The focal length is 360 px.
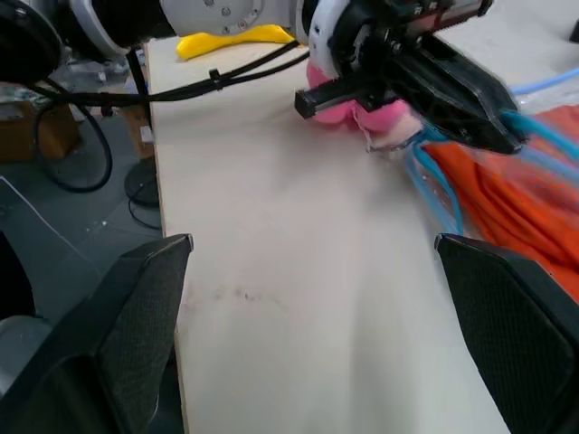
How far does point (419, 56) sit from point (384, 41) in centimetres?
1.8

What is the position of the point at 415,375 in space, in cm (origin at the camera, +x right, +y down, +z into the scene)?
(5.8, 7.0, 15.6)

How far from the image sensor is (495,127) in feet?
0.463

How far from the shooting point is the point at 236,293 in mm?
199

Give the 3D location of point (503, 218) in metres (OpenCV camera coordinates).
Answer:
(0.116, 0.000, 0.187)

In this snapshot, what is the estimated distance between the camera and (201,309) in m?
0.194

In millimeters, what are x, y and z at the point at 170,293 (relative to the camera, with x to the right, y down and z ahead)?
(-28, 18, 87)

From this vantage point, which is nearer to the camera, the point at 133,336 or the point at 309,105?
the point at 133,336

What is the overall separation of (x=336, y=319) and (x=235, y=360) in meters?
0.053

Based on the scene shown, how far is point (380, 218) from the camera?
0.227 meters

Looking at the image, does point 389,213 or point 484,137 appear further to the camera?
point 389,213

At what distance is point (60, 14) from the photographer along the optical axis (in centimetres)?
21.8

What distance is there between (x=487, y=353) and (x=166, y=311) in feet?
0.237

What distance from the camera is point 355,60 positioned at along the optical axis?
185 millimetres

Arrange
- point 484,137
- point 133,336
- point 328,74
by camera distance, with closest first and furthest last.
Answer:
point 133,336 < point 484,137 < point 328,74

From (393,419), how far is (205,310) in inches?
4.12

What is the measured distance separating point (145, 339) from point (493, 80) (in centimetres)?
16.7

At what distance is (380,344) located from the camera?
169 mm

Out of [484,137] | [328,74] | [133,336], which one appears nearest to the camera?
[133,336]

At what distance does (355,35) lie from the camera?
0.175 m

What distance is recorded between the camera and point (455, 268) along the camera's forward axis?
93 millimetres

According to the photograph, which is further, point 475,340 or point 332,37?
point 332,37

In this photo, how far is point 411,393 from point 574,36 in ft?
1.523
